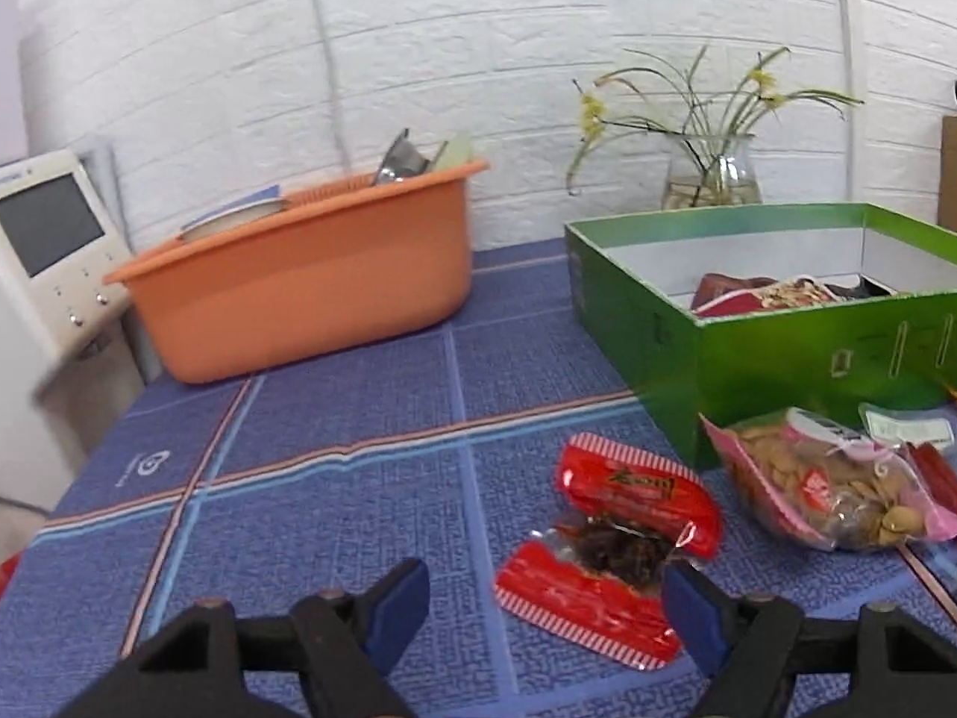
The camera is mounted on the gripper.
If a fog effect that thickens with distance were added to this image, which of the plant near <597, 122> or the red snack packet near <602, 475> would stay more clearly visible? The red snack packet.
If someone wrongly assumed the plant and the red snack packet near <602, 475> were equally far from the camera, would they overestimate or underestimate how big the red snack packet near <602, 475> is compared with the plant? Overestimate.
